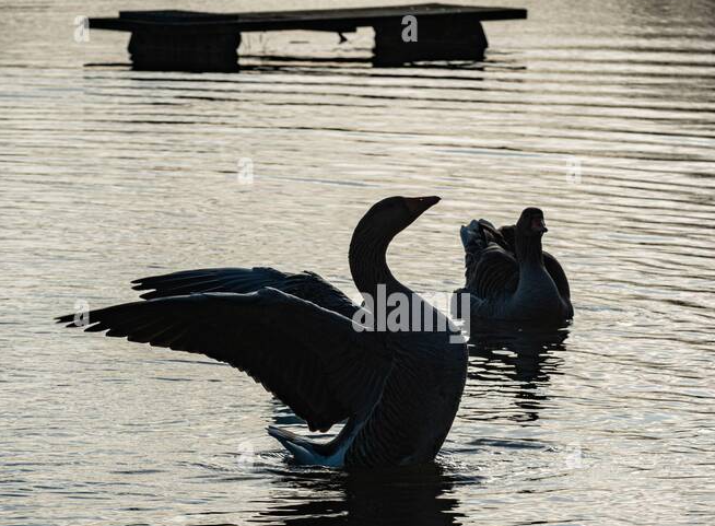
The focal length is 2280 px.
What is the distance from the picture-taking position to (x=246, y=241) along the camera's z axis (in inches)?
812

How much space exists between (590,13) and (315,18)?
7.66 metres

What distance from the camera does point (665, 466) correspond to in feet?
45.5

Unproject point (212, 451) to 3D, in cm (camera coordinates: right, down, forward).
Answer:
(-90, 117, 1424)

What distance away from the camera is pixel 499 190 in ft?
78.1

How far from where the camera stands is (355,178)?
79.7 feet

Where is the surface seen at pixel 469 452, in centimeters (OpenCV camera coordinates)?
(71, 119, 1434)

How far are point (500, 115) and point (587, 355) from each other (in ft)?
41.0

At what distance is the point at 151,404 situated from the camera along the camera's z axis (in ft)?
50.4

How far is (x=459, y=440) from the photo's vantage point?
1463 centimetres

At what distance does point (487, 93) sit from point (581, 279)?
12.1 meters

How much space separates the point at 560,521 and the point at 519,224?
18.5 ft

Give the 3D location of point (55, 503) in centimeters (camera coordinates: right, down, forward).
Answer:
(-173, 138, 1306)

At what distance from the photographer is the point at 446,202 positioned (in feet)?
76.4

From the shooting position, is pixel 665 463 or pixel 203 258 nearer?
pixel 665 463

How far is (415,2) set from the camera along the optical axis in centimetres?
4265

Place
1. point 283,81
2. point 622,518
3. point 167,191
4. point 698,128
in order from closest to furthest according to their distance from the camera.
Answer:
point 622,518
point 167,191
point 698,128
point 283,81

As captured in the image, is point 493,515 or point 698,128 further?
point 698,128

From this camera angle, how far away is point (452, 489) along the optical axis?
13468 mm

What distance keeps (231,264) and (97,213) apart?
320 cm

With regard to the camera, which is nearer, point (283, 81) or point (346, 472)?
point (346, 472)

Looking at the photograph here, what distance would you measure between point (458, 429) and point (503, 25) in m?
26.4

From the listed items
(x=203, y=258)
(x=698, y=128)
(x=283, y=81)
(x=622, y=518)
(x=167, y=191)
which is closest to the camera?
(x=622, y=518)
